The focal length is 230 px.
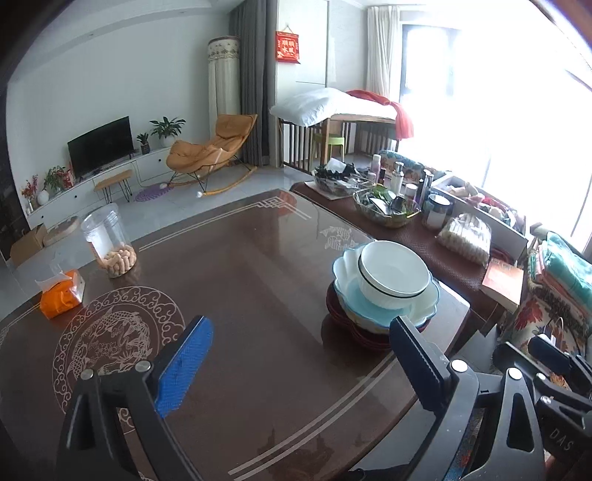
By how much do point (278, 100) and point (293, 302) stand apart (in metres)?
2.360

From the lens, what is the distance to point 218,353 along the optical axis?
31.9 cm

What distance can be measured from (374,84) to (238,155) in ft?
6.965

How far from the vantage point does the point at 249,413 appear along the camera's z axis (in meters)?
0.249

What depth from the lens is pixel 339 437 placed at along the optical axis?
0.222 metres

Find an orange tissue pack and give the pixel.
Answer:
(60, 293)

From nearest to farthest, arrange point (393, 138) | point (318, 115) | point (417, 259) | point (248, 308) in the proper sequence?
point (417, 259) → point (248, 308) → point (318, 115) → point (393, 138)

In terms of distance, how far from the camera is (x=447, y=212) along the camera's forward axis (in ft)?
2.355

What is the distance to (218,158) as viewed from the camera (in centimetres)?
171.1

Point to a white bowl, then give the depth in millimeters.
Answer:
(394, 273), 320 millimeters

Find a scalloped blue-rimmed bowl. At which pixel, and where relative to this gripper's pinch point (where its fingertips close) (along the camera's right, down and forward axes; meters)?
[373,307], offset (0.105, 0.040, 0.172)

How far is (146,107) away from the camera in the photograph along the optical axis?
5.964ft

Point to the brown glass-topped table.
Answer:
[240, 296]

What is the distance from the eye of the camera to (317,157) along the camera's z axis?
229.4 centimetres

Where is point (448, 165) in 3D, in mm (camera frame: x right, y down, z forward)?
(1927, -1146, 2315)

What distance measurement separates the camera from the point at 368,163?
2.764 metres

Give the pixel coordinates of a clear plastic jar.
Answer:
(107, 244)

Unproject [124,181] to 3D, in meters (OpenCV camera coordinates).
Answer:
(-2.015, -0.845, 1.953)

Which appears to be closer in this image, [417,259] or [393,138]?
[417,259]

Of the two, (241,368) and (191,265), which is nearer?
(241,368)

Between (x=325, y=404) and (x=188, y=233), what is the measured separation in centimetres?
53.5

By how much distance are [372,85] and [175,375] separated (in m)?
3.502

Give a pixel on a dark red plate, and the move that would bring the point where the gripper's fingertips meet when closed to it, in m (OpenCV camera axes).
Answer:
(355, 335), offset (0.084, 0.086, 0.187)
